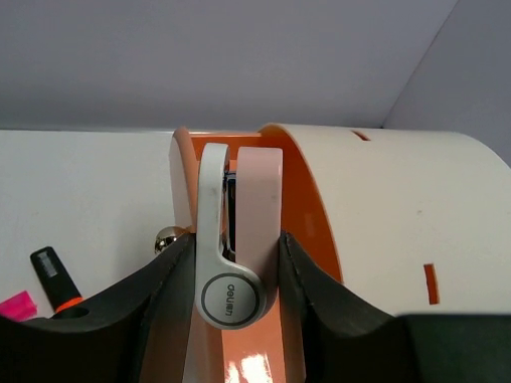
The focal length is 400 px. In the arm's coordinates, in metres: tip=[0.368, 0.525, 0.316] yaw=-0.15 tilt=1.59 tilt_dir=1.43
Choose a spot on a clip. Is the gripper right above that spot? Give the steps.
Clip: pixel (228, 299)
Where the gripper would land: (238, 242)
Offset right in the image ≈ -0.002 m
Offset up in the image ≈ -0.024 m
Image right, in the arm's axes = (cos(yaw), sin(yaw)) = (cos(-0.15), sin(-0.15)) = (0.989, -0.149)
Image up, in the arm's axes = (-sin(yaw), cos(yaw)) = (0.149, 0.989)
Move = offset right × image right + offset up × image up = -0.002 × (0.989, -0.149) + (-0.024) × (0.149, 0.989) = (-0.006, -0.023) m
Target = tip + move = (0.368, 0.525) + (-0.006, -0.023) = (0.362, 0.502) m
Distance to move = √((-0.006)² + (-0.023)²) = 0.024 m
Lined up (within 0.02 m)? 0.024 ≥ 0.02, so no
